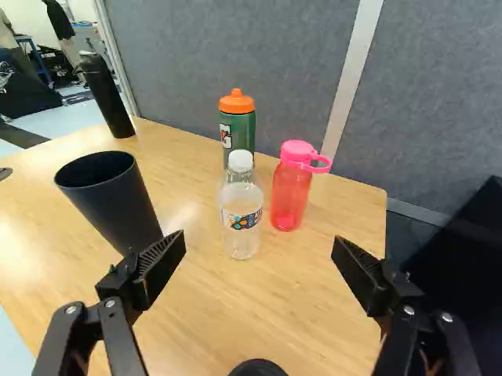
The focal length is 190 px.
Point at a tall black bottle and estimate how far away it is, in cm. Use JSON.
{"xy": [98, 76], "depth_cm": 54.5}
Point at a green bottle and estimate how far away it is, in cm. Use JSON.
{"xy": [238, 117], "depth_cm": 35.6}
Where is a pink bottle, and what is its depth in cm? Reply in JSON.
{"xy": [293, 171], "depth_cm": 29.6}
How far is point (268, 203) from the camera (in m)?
0.44
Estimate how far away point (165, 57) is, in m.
0.62
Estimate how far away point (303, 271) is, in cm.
32.0
